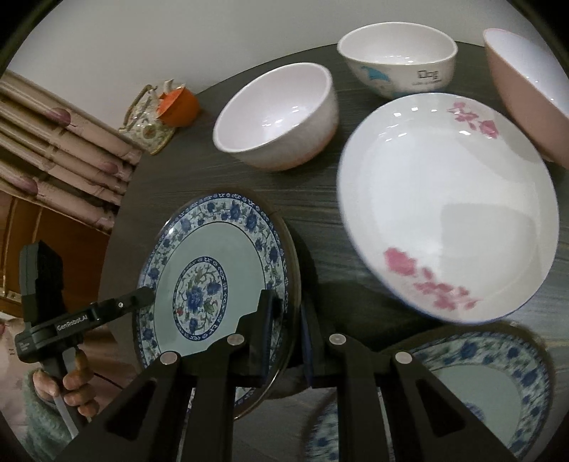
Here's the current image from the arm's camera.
the pink-white bowl at <277, 117> depth from viewpoint: 20.7 centimetres
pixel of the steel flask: can't see any steel flask
